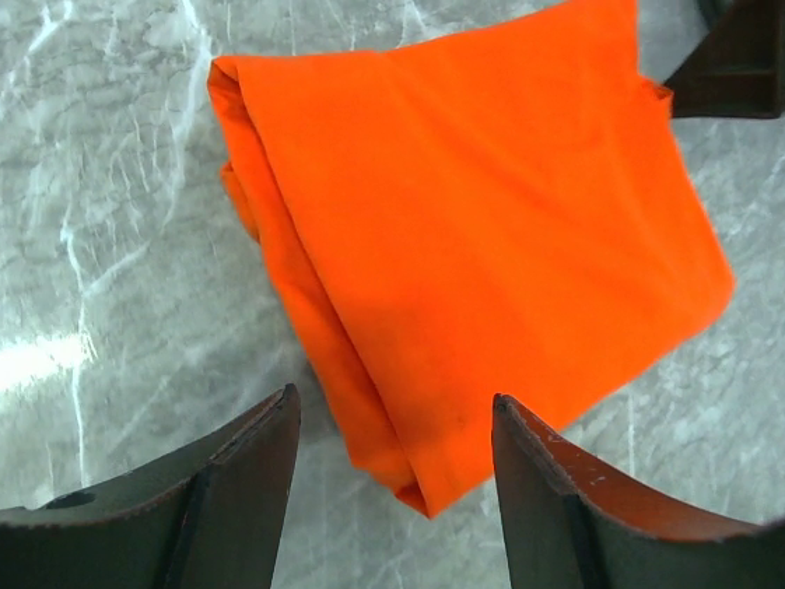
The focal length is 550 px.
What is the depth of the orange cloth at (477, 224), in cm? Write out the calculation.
True span ≈ 19.1 cm
Edges: (412, 46), (551, 422)
Span in the image = √((551 - 412)² + (422 - 46)²) = 401 px
Distance from the camera = focal length · true span / span in the image = 550 · 19.1 / 401 = 26.2 cm
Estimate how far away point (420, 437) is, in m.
0.232
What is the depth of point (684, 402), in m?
0.355
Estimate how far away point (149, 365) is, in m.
0.214
